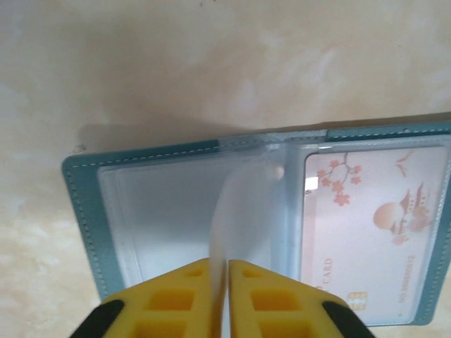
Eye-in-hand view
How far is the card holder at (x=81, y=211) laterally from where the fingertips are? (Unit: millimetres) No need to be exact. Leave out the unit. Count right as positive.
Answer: -63
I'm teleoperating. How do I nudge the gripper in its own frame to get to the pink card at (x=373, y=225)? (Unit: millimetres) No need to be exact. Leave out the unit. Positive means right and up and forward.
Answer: +63, +1, +25
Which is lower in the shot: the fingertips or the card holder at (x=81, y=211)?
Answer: the fingertips
